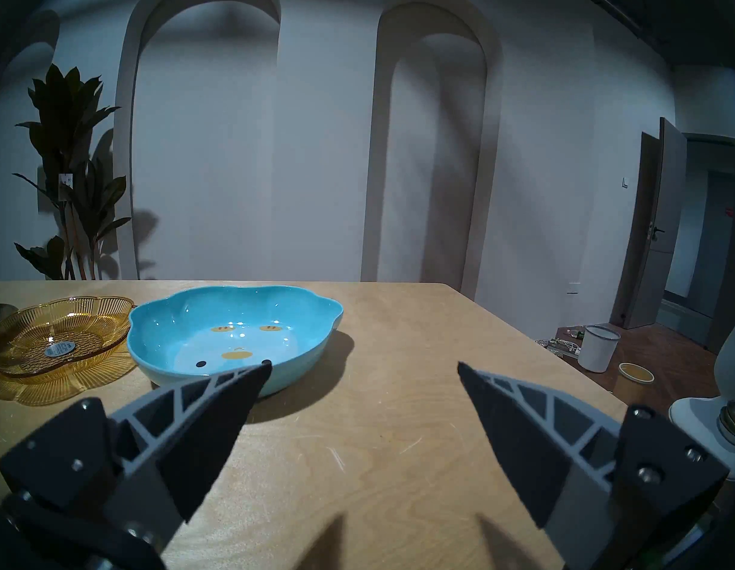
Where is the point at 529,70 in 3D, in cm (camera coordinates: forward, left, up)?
(159.8, -101.7, 134.4)

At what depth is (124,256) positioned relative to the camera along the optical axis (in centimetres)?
139.1

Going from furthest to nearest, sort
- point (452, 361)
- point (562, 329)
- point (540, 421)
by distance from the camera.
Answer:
point (562, 329) > point (452, 361) > point (540, 421)

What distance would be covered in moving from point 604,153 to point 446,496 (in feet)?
9.923

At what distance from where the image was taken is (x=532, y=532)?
0.149 metres

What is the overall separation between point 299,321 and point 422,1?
6.859 ft

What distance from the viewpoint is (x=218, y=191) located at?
155.5 centimetres

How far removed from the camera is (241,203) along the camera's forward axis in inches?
63.05

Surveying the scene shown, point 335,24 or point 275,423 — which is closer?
point 275,423

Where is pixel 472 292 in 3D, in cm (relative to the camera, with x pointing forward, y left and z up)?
(195.8, -71.3, -5.3)

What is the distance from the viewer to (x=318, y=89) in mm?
1370

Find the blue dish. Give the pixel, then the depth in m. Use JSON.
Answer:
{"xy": [232, 336], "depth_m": 0.363}

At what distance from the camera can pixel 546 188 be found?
1854 mm

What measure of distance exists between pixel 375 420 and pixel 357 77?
5.386 feet

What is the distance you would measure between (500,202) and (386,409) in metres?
1.850

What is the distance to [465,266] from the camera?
2048 mm

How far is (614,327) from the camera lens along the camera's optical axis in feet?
8.340

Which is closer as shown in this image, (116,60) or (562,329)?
(116,60)
